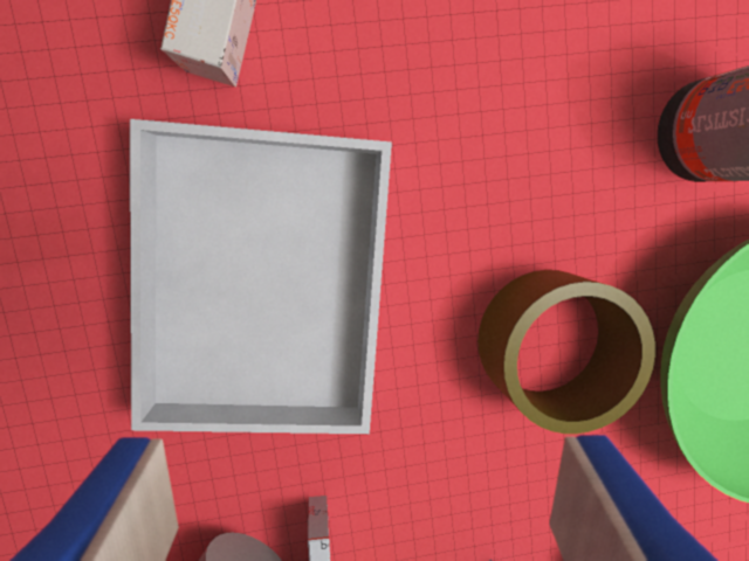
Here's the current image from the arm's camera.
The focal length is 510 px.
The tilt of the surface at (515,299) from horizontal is 90 degrees.
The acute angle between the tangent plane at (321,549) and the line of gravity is 89 degrees.
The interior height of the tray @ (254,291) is 2.7 cm.
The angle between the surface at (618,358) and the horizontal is 90 degrees.
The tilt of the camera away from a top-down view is 12 degrees.
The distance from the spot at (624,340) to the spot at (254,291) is 22.8 cm.
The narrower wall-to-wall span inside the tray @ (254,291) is 12.5 cm.
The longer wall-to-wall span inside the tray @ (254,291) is 15.9 cm.
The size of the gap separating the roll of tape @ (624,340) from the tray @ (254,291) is 7.1 cm.
